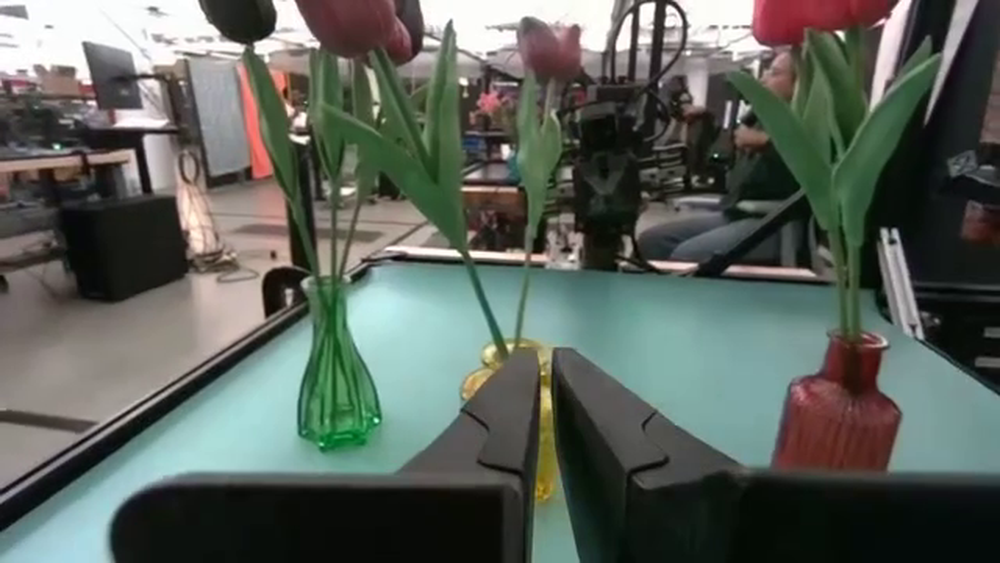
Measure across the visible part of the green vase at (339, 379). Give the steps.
True size ≈ 12.8 cm
Opposite edges: (339, 282), (339, 446)
Size in the image = 446 - 282 = 164 px
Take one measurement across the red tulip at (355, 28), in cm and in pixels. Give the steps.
True size ≈ 3.5 cm
Opposite edges: (310, 28), (394, 28)
Size in the image = 394 - 310 = 84 px
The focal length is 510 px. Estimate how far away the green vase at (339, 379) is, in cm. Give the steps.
Distance from the camera = focal length * true size / size in the image = 510 * 12.8 / 164 = 39.8 cm
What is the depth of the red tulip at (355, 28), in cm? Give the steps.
Distance from the camera = focal length * true size / size in the image = 510 * 3.5 / 84 = 21.2 cm
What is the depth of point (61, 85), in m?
3.446
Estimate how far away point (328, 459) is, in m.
0.378
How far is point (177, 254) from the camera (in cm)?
335.5
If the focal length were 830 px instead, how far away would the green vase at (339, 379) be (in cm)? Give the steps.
Distance from the camera = focal length * true size / size in the image = 830 * 12.8 / 164 = 64.8 cm
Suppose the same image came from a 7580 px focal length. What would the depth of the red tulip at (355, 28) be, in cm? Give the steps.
Distance from the camera = focal length * true size / size in the image = 7580 * 3.5 / 84 = 315.8 cm
